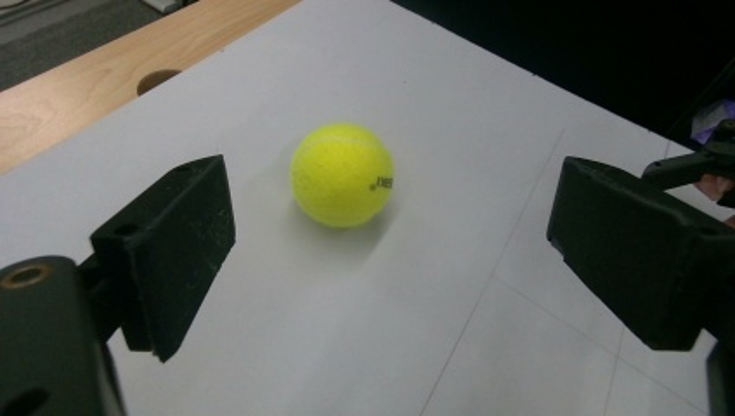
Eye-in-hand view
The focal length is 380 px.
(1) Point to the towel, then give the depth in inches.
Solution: This photo doesn't show any towel.
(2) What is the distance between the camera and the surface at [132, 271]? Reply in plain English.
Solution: 2.5 inches.
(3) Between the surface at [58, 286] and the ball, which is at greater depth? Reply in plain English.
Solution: The ball lies farther out.
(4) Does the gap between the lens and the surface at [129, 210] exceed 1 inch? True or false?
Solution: True.
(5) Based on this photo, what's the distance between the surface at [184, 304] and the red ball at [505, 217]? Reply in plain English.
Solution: This image doesn't seem to have a red ball in it.
